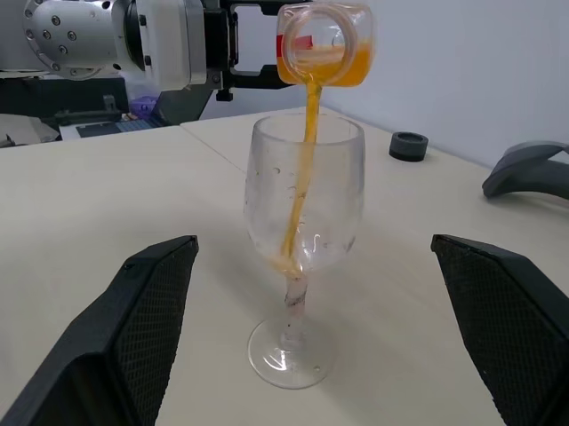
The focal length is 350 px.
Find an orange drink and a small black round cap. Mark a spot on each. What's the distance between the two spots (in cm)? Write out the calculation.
Orange drink: at (310, 117), depth ≈ 18.2 cm
Small black round cap: at (410, 145), depth ≈ 63.8 cm
Difference in the image plane ≈ 23.8 cm
Depth difference = 63.8 - 18.2 = 45.6 cm
Distance = √(difference in the image plane² + depth difference²) = √(23.8² + 45.6²) = 51.4 cm
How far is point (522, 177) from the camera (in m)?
0.506
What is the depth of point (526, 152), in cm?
48.4
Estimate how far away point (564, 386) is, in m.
0.058
